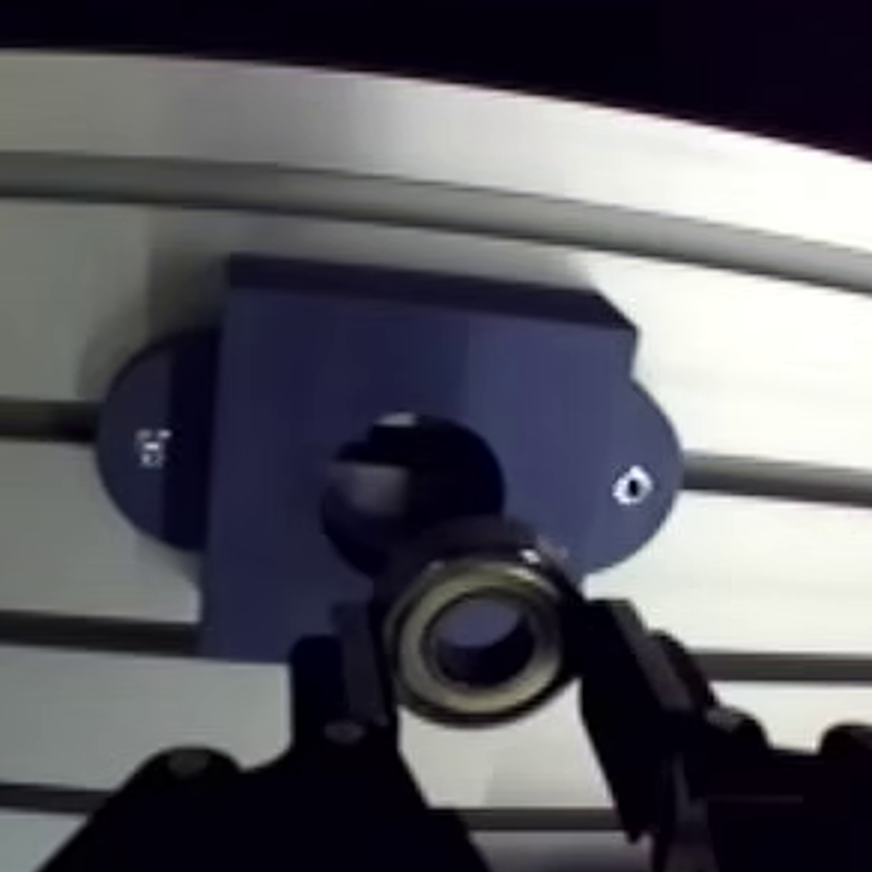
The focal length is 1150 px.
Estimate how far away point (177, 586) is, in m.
0.247
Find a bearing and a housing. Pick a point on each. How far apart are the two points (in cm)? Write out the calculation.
Bearing: pixel (479, 634), depth ≈ 18.2 cm
Housing: pixel (309, 380), depth ≈ 20.1 cm
Offset in the image plane ≈ 5.1 cm
Depth offset = 20.1 − 18.2 = 1.9 cm
Total distance = √(offset in the image plane² + depth offset²) = √(5.1² + 1.9²) = 5.4 cm
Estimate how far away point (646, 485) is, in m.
0.228
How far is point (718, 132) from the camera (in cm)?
20.4
